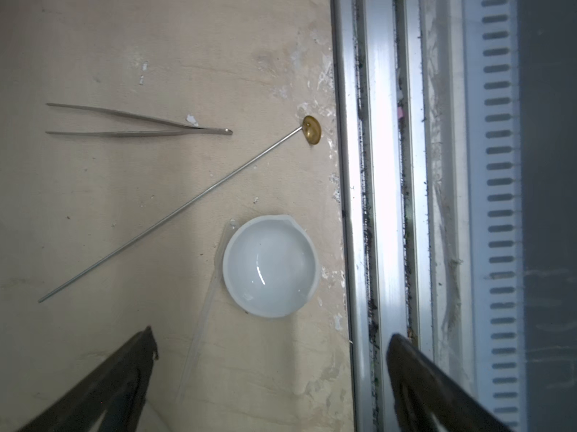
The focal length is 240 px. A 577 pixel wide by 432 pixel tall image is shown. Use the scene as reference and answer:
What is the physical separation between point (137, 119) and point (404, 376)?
21.4cm

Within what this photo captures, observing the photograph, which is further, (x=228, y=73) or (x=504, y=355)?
(x=504, y=355)

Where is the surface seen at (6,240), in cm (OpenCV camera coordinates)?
(-22.3, 1.9, 17.5)

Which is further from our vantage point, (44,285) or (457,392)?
(44,285)

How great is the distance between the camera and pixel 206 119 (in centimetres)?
17.8

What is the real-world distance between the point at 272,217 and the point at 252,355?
4.21 inches

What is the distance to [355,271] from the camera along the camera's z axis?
19.5 centimetres

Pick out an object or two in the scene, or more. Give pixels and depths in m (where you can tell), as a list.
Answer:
- small white dish [229,258]: 0.164 m
- clear dropper [203,317]
- long spoon [178,209]: 0.179 m
- tweezers [211,130]: 0.177 m

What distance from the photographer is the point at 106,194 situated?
17.7cm

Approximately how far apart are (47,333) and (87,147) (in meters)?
0.14

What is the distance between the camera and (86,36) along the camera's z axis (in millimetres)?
168

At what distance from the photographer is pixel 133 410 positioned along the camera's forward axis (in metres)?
0.08

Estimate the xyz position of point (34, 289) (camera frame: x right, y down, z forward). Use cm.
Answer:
(-20.2, 5.5, 17.9)

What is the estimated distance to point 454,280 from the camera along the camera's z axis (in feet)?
0.64

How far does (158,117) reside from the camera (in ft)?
0.58

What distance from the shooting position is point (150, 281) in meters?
0.18

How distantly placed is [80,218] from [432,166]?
0.27 metres
